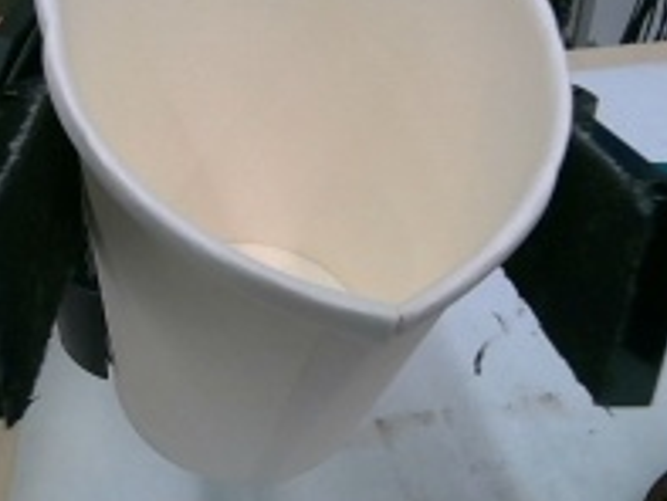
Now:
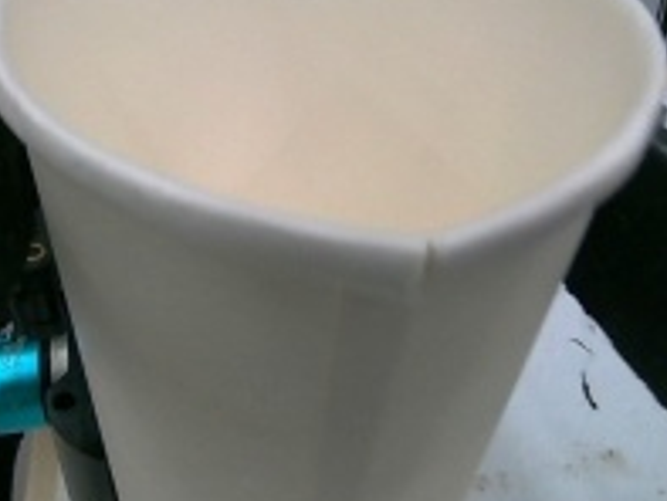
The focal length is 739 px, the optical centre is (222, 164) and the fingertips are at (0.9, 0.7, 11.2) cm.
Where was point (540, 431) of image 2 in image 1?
[485, 373]
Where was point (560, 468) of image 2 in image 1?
[501, 407]
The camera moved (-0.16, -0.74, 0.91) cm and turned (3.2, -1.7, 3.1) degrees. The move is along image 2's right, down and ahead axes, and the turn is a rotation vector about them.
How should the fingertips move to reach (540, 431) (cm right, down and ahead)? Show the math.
Same point in image 1: (485, 373)
Lens distortion: small
Corrected for the turn = (485, 373) rotated by (-3.2, 1.7, -3.1) degrees = (527, 405)
Shift in y = 405 - 431 = -26 px
Pixels from centre = 405 - 164 = 241 px
Depth = (focal length × move down - pixels from centre × move ahead) / shift = (739 × (-0.74) - 241 × 0.91) / (-26) = (-546.86 - 219.31) / (-26) = -766.17 / (-26) = 29.5 cm
Right of the camera ≈ 12.8 cm
Down from the camera ≈ 10.8 cm
Offset = (right, down, depth) - fingertips = (12.8, 10.8, 29.5) - (0.9, 0.7, 11.2) = (11.9, 10.1, 18.3) cm
If I closed now, would that point be between the fingertips? no
